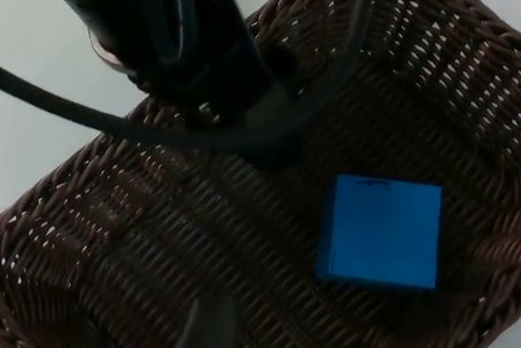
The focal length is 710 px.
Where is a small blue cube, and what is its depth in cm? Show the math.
Location: (379, 224)
Opposite edges: (321, 225), (437, 237)
Size in the image = √((437 − 321)² + (237 − 225)²) = 117 px
Real size ≈ 5.7 cm
Distance from the camera = focal length × real size / size in the image = 710 × 5.7 / 117 = 34.6 cm
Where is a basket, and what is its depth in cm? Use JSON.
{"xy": [90, 271], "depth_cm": 39.9}
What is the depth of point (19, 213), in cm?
35.5
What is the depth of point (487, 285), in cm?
33.8
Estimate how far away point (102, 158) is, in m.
0.362
